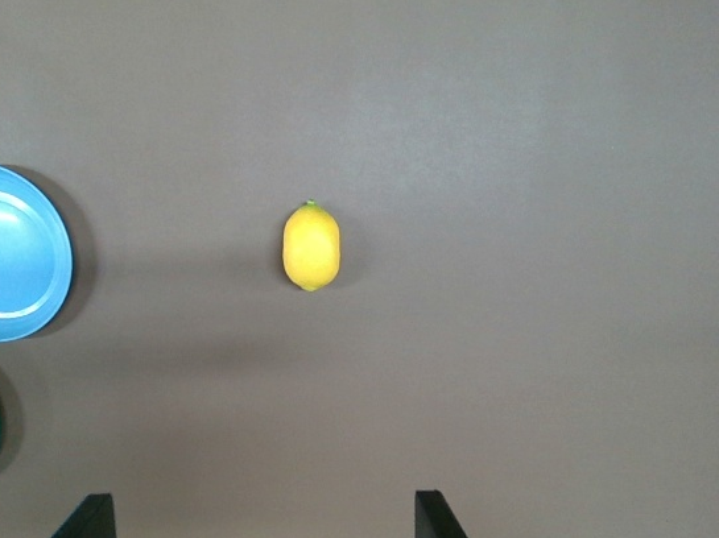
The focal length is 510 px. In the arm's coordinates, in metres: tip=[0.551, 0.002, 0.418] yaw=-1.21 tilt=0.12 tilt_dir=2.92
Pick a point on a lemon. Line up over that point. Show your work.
Lemon: at (313, 235)
Going straight down, the gripper lands at: (310, 287)
Error right in the image ~ 0.006 m
Error up in the image ~ 0.062 m
Image right, in the arm's axes = (cos(yaw), sin(yaw)) = (cos(-1.21), sin(-1.21)) = (0.353, -0.936)
Image up, in the arm's axes = (-sin(yaw), cos(yaw)) = (0.936, 0.353)
Move = error right * image right + error up * image up = 0.006 * (0.353, -0.936) + 0.062 * (0.936, 0.353) = (0.060, 0.016) m
Target = tip + move = (0.551, 0.002) + (0.060, 0.016) = (0.611, 0.018) m
Distance to move = sqrt(0.060**2 + 0.016**2) = 0.062 m
Lined up already (within 0.02 m)? 0.062 >= 0.02, so no
